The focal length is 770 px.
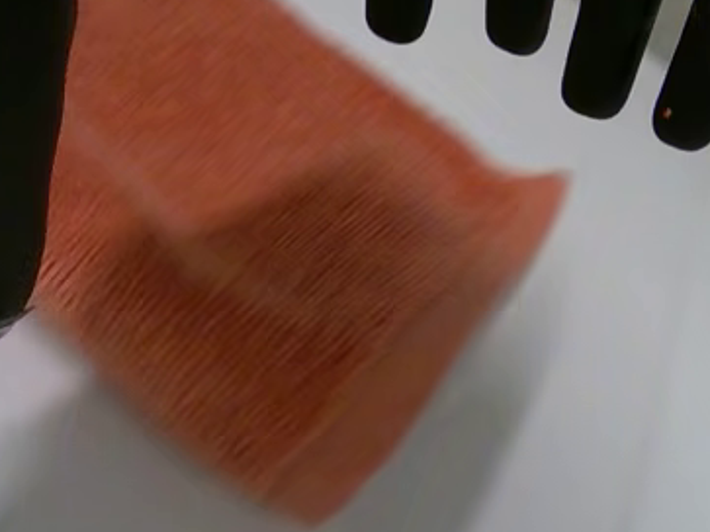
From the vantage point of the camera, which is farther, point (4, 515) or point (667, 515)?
point (667, 515)

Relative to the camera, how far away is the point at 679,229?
383mm

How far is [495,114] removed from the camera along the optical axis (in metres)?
0.370

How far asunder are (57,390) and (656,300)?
24.4cm

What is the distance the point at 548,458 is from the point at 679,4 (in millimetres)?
462

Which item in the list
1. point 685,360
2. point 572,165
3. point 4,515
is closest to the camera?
point 4,515

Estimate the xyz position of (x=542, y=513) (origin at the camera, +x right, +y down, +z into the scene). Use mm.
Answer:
(52, 68, 210)

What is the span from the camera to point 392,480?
0.195 meters

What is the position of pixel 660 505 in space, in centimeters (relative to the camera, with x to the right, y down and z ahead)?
(9.5, 7.4, 23.4)

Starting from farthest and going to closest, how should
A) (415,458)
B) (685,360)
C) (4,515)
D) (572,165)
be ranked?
(572,165) > (685,360) > (415,458) > (4,515)

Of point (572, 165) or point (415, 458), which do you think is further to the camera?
point (572, 165)

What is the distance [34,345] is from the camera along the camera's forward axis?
175 mm

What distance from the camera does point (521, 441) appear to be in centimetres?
22.6

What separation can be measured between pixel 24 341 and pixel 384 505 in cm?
9.2

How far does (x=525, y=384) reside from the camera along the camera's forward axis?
244 mm

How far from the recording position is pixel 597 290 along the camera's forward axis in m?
0.303

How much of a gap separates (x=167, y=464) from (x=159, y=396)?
0.015m

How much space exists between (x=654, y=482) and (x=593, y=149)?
208 mm

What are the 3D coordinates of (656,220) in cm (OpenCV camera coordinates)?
(15.0, -2.3, 37.7)

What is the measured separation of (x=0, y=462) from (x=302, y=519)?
0.209 feet

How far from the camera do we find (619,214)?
0.362 m

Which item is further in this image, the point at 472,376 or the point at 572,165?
the point at 572,165

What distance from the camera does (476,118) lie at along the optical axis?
35.7cm
